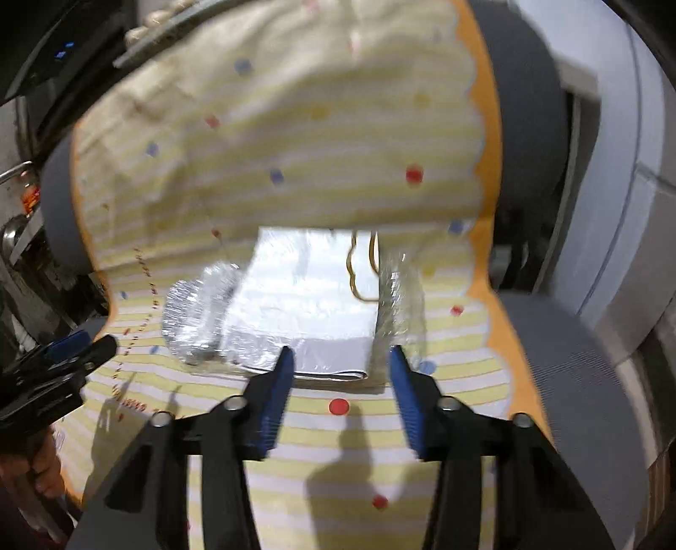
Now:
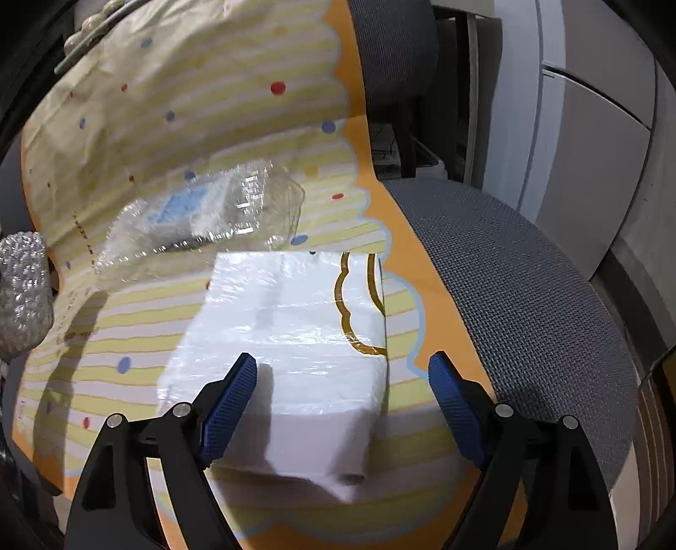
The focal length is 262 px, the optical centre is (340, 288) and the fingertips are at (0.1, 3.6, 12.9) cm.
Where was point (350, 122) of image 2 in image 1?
[477, 226]
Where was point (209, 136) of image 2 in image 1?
[324, 212]
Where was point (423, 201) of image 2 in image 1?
[540, 333]
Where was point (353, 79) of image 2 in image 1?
[492, 179]
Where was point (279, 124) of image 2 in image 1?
[406, 215]
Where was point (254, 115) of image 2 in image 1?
[382, 200]
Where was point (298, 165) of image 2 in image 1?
[417, 263]
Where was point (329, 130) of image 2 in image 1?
[456, 232]
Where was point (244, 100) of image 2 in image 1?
[374, 180]
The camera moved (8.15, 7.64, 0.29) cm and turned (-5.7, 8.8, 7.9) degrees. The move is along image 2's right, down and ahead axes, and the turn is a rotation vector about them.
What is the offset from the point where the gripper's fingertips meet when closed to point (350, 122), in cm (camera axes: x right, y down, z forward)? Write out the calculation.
Match in image 1: (477, 226)
Lens distortion: too large to triangulate
Depth ≈ 24.5 cm
Right of the camera ≈ 1.1 cm
Down from the camera ≈ -18.3 cm
From the fingertips = (right, down, depth) − fingertips = (1.1, -18.3, 24.5) − (0.1, 3.6, 12.9) = (1.0, -21.9, 11.6) cm
If I closed now, would that point be between the fingertips? no
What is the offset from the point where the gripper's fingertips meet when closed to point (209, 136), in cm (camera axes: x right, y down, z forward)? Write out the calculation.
Match in image 1: (324, 212)
Lens distortion: too large to triangulate
Depth ≈ 22.4 cm
Right of the camera ≈ -14.4 cm
Down from the camera ≈ -16.7 cm
From the fingertips = (right, down, depth) − fingertips = (-14.4, -16.7, 22.4) − (0.1, 3.6, 12.9) = (-14.5, -20.3, 9.5) cm
If I closed now, would that point be between the fingertips? no
